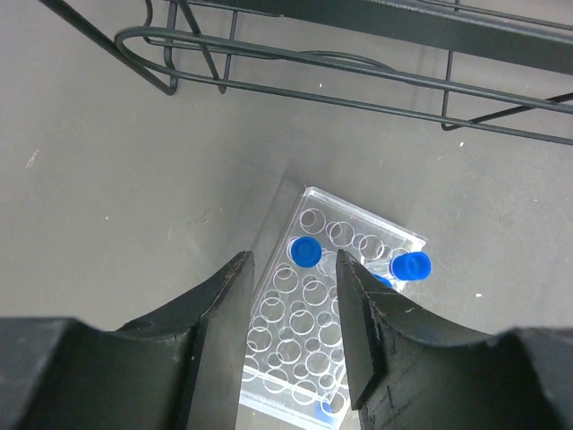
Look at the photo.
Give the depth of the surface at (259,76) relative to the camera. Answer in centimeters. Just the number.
22.9
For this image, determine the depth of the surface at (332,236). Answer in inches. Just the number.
9.0
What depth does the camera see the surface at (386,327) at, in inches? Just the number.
2.8
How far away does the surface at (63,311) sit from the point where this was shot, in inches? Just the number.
8.9
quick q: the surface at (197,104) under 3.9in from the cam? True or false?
False
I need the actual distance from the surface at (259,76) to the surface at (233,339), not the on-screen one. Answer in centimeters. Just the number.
17.6
